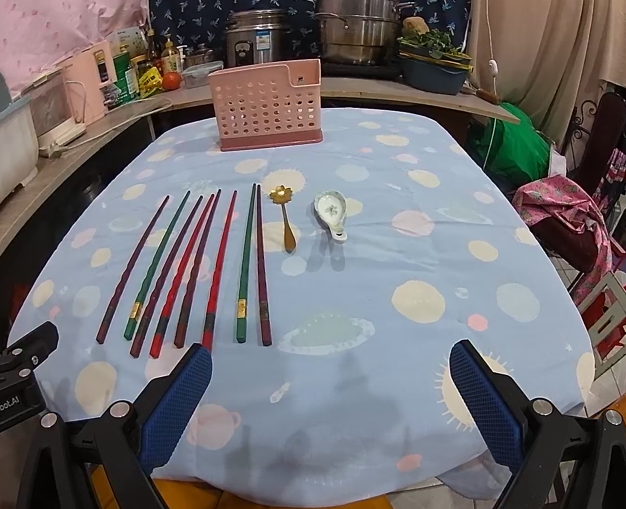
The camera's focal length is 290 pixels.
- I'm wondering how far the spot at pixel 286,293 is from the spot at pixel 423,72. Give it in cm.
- Around 81.3 cm.
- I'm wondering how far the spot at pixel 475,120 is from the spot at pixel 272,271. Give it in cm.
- Around 92.9 cm.
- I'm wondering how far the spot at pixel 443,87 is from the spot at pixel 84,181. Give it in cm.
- Around 105.8 cm.
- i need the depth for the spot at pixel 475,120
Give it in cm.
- 82.0 cm.
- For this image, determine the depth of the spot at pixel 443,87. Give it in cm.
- The depth is 73.4 cm.
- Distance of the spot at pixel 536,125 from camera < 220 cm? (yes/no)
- yes
